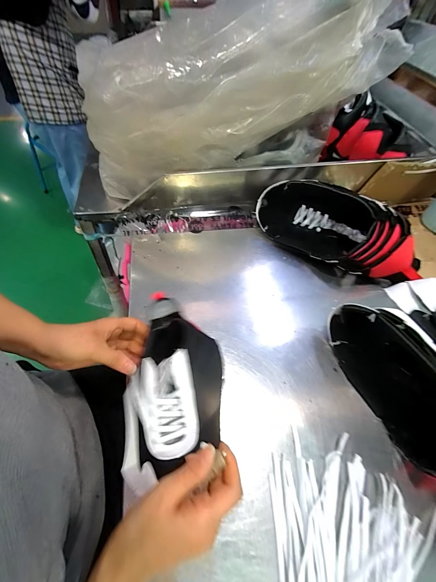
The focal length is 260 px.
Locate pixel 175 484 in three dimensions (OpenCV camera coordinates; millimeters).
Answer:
(-42, 175, 251)

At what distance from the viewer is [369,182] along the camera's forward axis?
589 mm

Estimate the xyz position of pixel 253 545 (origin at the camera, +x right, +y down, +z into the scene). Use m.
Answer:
(0.033, 0.268, 0.309)

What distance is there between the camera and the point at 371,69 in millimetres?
481

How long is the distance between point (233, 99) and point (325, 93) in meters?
0.19

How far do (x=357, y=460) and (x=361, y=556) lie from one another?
0.279ft

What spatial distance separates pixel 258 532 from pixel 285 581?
0.04 metres

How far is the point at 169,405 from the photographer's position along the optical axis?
312 millimetres

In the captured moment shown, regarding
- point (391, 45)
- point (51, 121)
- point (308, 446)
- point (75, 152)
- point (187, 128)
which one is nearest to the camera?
point (308, 446)

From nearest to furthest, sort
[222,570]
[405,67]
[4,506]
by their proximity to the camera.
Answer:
1. [4,506]
2. [222,570]
3. [405,67]

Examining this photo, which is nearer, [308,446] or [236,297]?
[308,446]

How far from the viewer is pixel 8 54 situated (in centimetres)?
74.0

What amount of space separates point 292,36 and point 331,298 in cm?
42.1

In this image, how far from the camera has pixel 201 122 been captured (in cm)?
40.8

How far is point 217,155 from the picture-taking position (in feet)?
1.53

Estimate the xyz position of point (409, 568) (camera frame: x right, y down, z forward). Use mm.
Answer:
(186, 274, 310)

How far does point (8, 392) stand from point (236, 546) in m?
0.29

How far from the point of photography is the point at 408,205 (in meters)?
0.67

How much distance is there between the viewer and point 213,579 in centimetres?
29.2

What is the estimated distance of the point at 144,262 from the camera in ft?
1.63

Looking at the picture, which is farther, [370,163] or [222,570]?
[370,163]

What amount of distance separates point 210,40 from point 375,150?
0.46m
